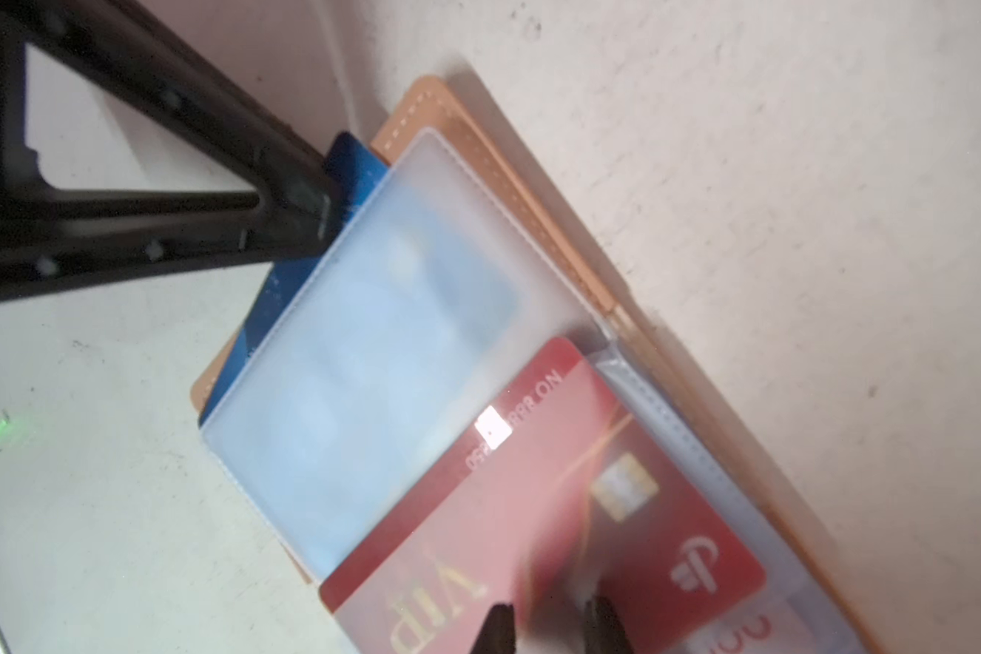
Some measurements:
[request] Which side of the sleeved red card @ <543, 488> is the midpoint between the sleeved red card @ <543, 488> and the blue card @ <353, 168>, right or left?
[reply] left
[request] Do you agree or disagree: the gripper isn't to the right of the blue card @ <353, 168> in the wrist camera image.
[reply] disagree
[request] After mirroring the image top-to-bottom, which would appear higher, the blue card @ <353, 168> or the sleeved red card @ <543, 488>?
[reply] the sleeved red card
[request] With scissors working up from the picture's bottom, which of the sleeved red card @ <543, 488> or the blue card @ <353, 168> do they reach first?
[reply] the sleeved red card
